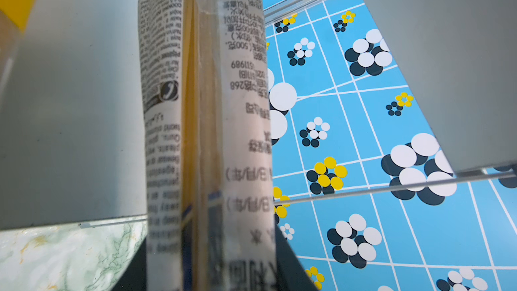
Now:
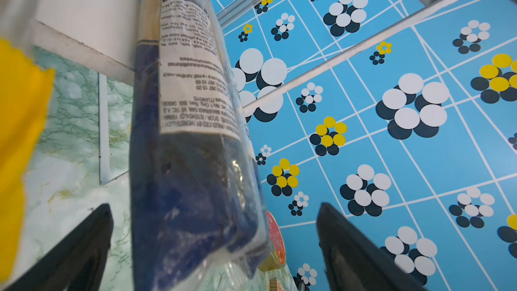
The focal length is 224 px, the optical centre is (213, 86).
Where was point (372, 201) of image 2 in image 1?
[357, 253]
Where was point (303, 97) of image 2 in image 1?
[308, 130]
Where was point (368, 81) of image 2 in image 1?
[379, 130]
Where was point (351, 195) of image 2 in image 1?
[337, 240]
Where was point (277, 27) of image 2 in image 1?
[294, 51]
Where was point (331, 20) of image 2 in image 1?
[353, 57]
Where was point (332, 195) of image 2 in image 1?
[319, 236]
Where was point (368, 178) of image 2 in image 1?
[358, 229]
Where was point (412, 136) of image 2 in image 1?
[414, 199]
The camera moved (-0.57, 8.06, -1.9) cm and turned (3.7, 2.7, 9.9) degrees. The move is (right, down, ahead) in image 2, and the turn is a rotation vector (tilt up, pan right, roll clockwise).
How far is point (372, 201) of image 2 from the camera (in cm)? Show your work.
Same point in image 1: (357, 253)
Lens distortion: small, but non-square pixels can throw off triangulation
Depth ≈ 54.4 cm
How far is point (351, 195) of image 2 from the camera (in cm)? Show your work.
Same point in image 1: (337, 240)
Lens distortion: small, but non-square pixels can throw off triangulation
Depth ≈ 56.4 cm
